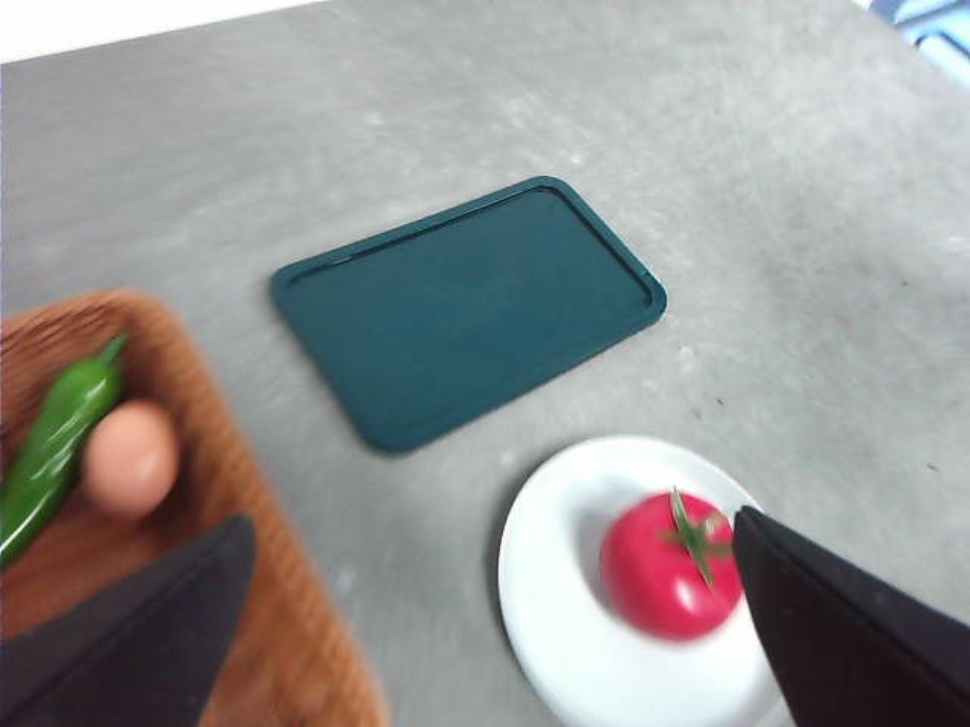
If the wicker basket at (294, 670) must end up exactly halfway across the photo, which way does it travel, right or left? Right
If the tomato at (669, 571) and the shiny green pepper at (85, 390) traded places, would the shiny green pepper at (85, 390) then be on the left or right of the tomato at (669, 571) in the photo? Right
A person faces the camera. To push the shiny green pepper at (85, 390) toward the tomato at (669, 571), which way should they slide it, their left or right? Left
